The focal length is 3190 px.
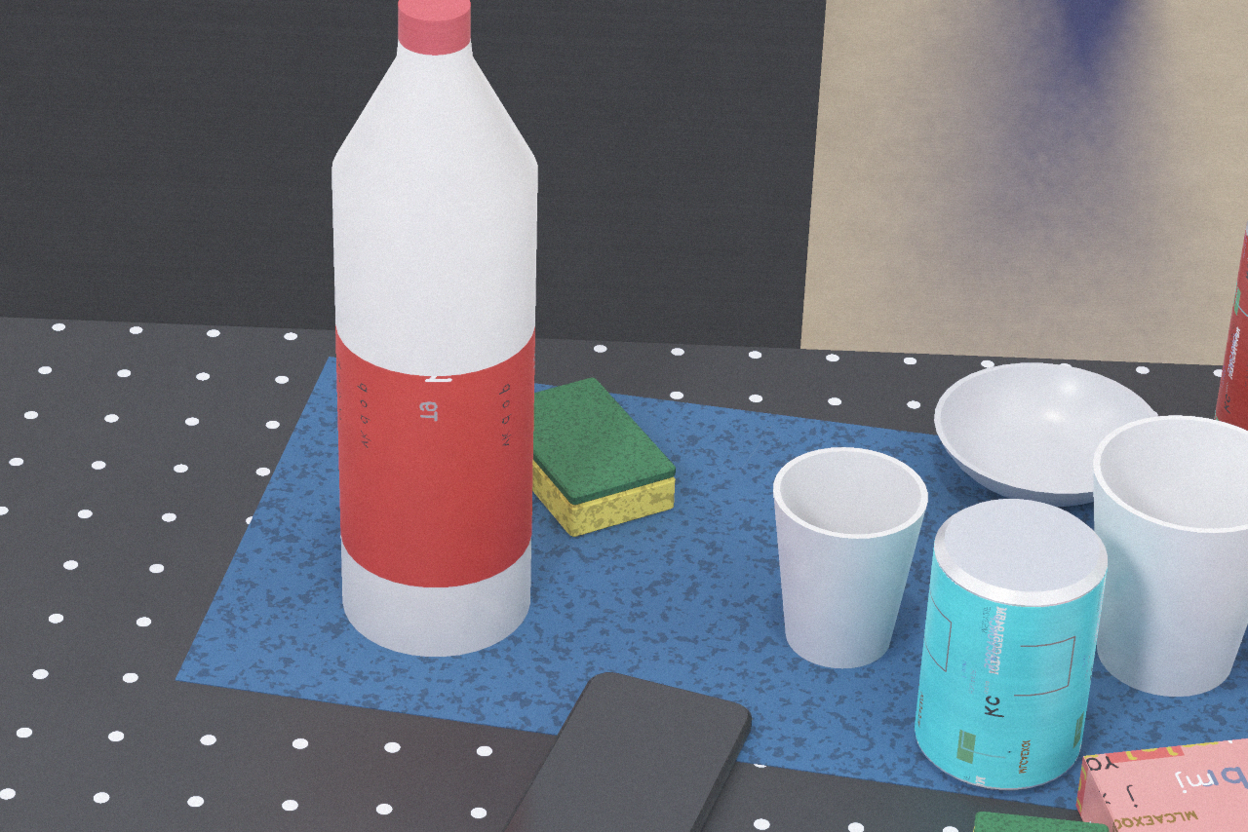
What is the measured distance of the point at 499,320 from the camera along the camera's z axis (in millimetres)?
1369

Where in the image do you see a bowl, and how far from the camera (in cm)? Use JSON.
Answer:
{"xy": [1033, 428], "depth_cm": 161.8}

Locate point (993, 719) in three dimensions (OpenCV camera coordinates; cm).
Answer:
(15.8, 13.0, 136.9)

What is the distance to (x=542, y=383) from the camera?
1.65m

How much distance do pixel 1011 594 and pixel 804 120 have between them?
4.702 feet

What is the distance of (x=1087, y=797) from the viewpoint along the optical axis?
1.37 m

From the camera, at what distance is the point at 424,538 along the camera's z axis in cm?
142.2

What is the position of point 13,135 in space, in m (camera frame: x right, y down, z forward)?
(-0.528, -0.242, 2.758)

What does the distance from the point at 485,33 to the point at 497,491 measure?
4.329 feet

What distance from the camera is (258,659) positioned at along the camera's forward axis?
145.5cm

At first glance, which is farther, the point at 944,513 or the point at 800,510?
the point at 944,513

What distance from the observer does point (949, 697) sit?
1.38 m

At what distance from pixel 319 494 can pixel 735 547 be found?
206 mm

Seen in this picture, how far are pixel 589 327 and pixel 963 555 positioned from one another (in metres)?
1.52

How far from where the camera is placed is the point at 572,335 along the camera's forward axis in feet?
9.38

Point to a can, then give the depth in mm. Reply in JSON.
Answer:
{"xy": [1009, 643], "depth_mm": 1345}

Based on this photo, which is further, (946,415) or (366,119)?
(946,415)

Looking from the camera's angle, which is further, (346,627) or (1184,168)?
(1184,168)

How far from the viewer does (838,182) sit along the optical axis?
3358 mm
